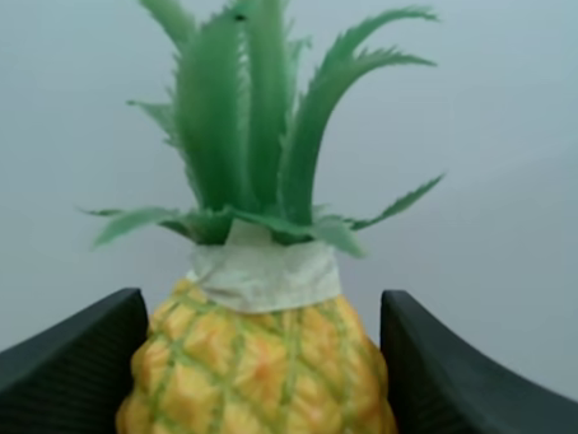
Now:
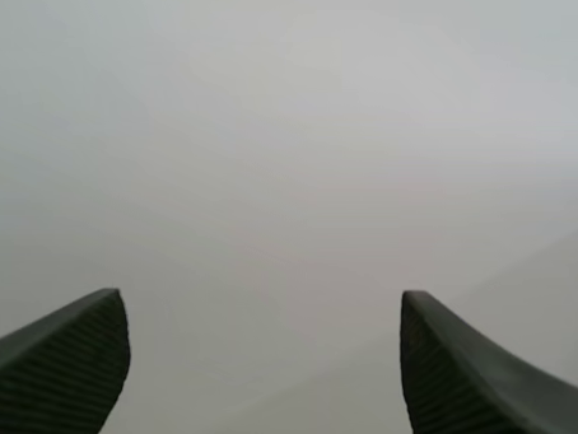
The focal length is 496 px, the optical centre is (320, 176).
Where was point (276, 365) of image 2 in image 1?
[566, 117]
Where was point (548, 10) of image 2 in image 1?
out of view
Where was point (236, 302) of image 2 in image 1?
[525, 29]
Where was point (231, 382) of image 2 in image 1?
[507, 132]
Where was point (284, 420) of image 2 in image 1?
[567, 185]
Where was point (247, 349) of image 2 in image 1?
[532, 92]
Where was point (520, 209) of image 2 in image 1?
out of view
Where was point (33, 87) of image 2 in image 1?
out of view
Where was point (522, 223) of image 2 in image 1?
out of view
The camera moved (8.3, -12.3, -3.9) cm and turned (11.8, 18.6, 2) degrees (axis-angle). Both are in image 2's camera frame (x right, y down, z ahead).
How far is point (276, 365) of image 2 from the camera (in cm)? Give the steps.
Match in image 1: (566, 117)
Lens distortion: small
With the camera's turn undone = (566, 117) rotated by (-11.8, -18.6, -2) degrees = (387, 216)
Disparity in y = 216 - 365 = -149 px
Pixels from centre = 216 - 176 = 40 px
Depth = (focal length * move down - pixels from centre * move ahead) / disparity = (496 * (-12.3) - 40 * (-3.9)) / (-149) = (-6100.8 - (-156)) / (-149) = -5944.8 / (-149) = 39.9 cm
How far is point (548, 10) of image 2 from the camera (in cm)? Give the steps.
Match in image 1: out of view, so can't triangulate
Depth by eye ~ 40.2 cm
